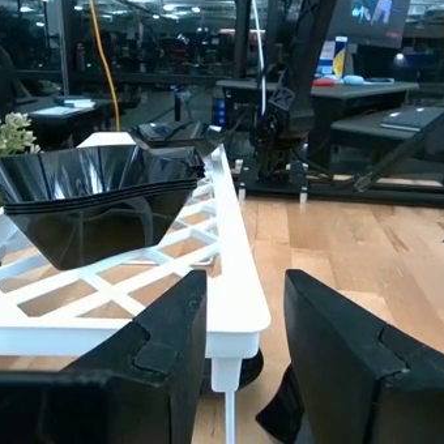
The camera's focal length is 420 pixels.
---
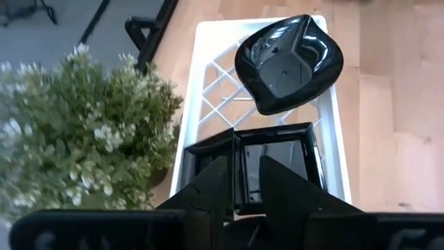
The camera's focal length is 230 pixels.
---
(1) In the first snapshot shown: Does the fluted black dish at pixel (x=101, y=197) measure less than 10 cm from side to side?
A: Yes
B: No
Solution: A
